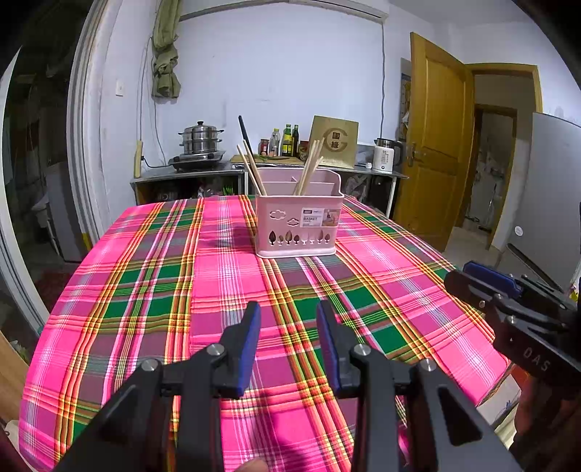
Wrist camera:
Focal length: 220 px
**Question:** Are the camera and the point at (208, 181) separated by more than 0.9 metres?
(a) Yes (b) No
**Answer:** a

**Question:** How much is the distance from the point at (372, 358) to the point at (176, 214)?
(a) 0.272 metres (b) 0.594 metres
**Answer:** b

**Question:** checking depth order, the point at (189, 220) or the point at (451, 231) nearer the camera?
(a) the point at (189, 220) (b) the point at (451, 231)
**Answer:** a

**Question:** What is the depth value of the point at (372, 358)?
(a) 0.553 metres (b) 0.140 metres (c) 0.278 metres (d) 0.071 metres
**Answer:** d

**Question:** hey which is further back, the point at (455, 194) or the point at (140, 100)
(a) the point at (140, 100) (b) the point at (455, 194)
**Answer:** b

